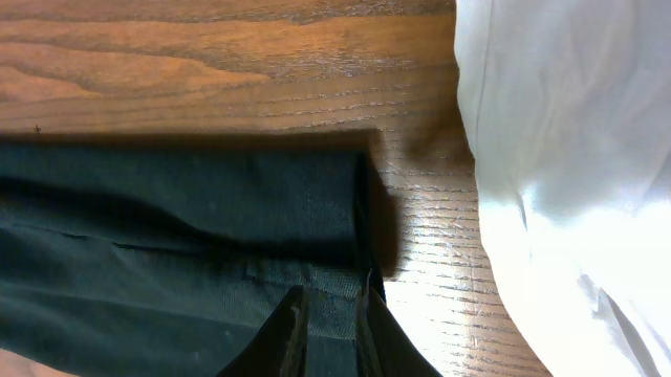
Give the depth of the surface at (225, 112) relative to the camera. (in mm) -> 155 mm.
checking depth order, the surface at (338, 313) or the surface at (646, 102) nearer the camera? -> The surface at (646, 102).
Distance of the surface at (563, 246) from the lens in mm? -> 115 mm.
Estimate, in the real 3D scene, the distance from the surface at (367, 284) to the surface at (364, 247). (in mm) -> 15 mm.
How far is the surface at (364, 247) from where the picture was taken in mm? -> 141 mm.
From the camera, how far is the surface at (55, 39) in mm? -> 180 mm.
